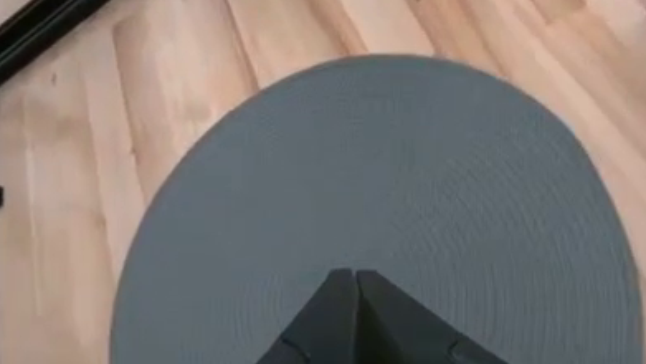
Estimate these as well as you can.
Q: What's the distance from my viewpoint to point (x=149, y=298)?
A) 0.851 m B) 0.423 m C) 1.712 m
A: B
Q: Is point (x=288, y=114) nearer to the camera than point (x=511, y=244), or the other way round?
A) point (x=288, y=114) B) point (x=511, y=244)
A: B
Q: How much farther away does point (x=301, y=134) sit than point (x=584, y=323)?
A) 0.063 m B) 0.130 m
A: B
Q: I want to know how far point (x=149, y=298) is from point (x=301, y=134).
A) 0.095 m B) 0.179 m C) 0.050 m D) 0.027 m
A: B
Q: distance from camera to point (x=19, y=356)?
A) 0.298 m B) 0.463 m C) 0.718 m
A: B
